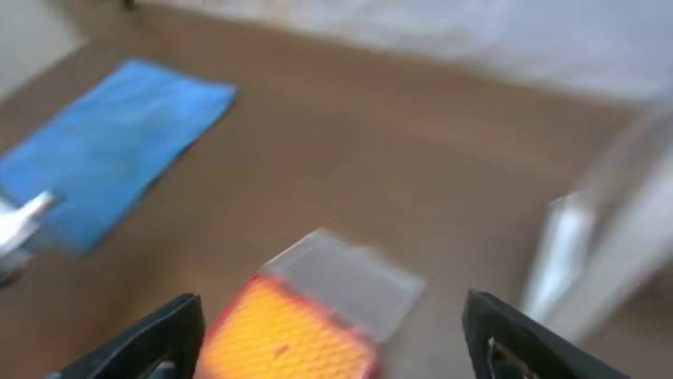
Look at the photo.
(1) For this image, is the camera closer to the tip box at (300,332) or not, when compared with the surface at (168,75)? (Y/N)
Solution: Y
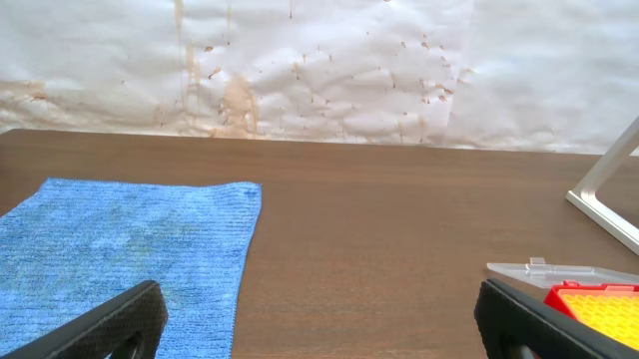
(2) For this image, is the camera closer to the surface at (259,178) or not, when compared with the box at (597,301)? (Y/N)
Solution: N
